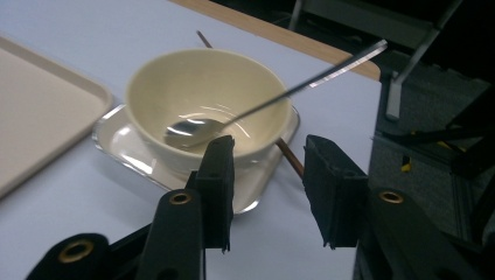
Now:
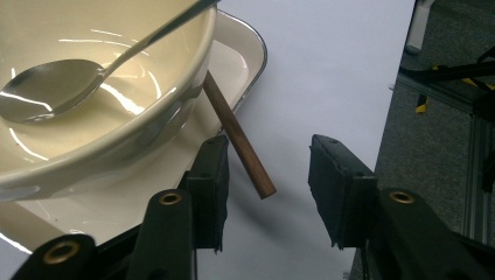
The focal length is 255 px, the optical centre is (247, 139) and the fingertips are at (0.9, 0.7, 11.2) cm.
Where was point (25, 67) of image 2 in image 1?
[183, 117]
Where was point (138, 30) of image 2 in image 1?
[239, 108]
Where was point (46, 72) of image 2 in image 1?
[190, 122]
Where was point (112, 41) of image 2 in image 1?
[225, 111]
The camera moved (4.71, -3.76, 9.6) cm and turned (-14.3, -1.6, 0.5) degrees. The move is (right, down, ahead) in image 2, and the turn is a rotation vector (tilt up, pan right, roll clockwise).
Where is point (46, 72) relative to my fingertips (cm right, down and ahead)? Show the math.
Same point in image 1: (190, 122)
Lens distortion: small
With the camera's turn undone = (190, 122) rotated by (14.3, 1.6, -0.5) degrees = (194, 56)
Parallax in x = 194 − 46 = 148 px
Pixels from centre = 194 − 247 = -53 px
Depth = (focal length × move right − pixels from centre × move ahead) / parallax = (255 × 4.71 − (-53) × 9.6) / 148 = (1201.05 − (-508.8)) / 148 = 1709.85 / 148 = 11.6 cm
Right of the camera ≈ -9.3 cm
Down from the camera ≈ -3.1 cm
From the fingertips = (right, down, depth) − fingertips = (-9.3, -3.1, 11.6) − (0.9, 0.7, 11.2) = (-10.2, -3.8, 0.4) cm
Is that point where the fingertips would close? no
